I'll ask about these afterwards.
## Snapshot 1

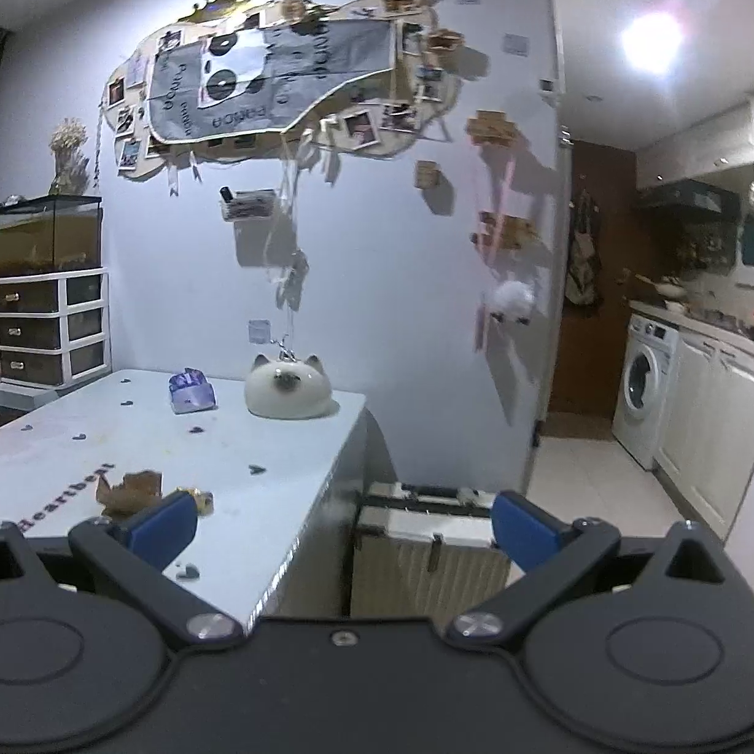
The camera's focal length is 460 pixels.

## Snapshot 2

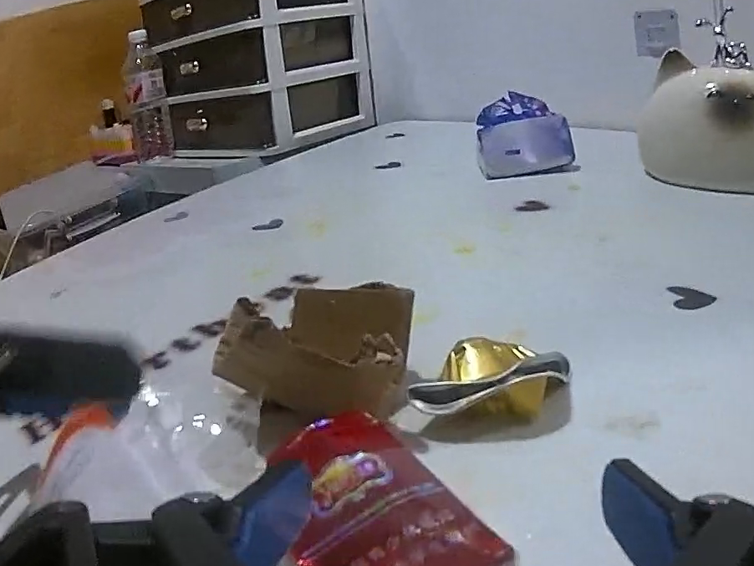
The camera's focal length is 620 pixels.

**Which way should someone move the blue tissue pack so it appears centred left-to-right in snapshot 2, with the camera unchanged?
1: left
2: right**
1

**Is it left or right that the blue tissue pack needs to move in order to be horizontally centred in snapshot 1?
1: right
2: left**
1

